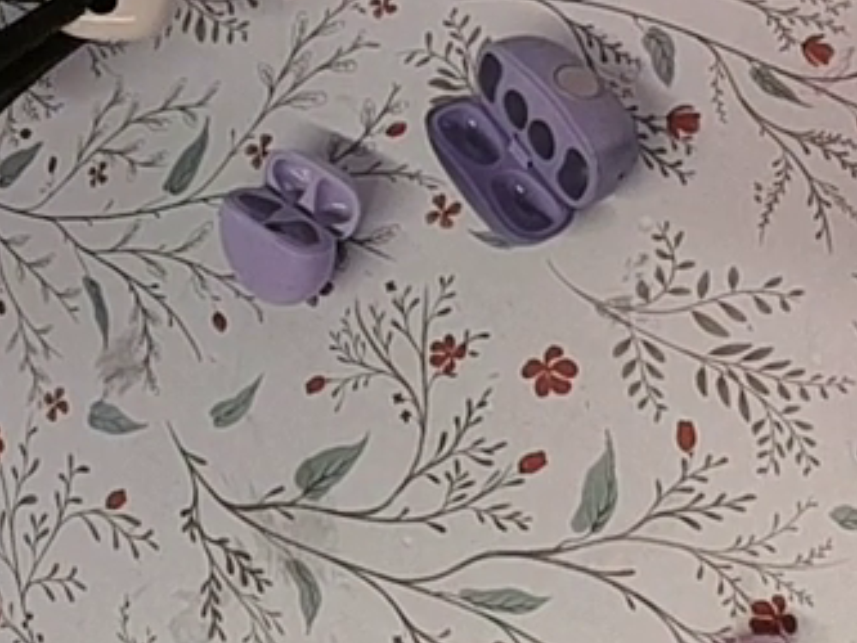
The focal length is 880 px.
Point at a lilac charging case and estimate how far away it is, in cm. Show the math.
Location: (541, 142)
Opposite edges: (464, 194), (596, 76)
Size in the image = √((596 − 464)² + (194 − 76)²) = 177 px
Physical size ≈ 5.6 cm
Depth = focal length × physical size ÷ size in the image = 880 × 5.6 ÷ 177 = 27.8 cm
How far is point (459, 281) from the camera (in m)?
0.296
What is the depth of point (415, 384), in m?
0.294
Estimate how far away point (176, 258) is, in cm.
34.8
